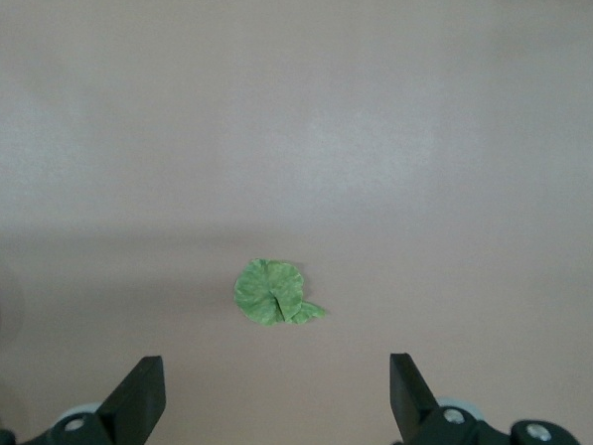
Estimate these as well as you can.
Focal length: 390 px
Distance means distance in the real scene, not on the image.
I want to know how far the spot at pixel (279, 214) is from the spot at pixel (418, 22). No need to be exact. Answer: 36 cm.
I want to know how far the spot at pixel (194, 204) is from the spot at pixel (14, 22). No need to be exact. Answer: 37 cm.
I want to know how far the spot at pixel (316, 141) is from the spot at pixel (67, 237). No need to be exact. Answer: 41 cm.
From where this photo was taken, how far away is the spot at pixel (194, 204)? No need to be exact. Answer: 59 cm.
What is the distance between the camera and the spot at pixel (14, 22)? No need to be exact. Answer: 56 cm.
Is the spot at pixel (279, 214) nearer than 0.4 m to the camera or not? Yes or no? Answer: No.
